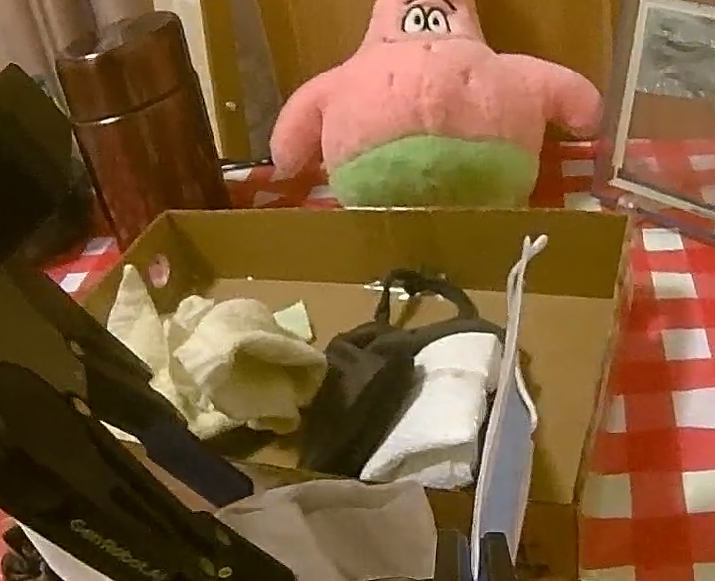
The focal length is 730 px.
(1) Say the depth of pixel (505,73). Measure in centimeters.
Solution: 50.7
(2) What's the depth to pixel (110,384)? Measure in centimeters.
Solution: 26.6
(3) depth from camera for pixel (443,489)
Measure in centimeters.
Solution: 29.6
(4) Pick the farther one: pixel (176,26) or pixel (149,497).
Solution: pixel (176,26)
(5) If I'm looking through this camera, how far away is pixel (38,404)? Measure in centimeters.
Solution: 19.8
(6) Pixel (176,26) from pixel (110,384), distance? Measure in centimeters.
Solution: 38.5
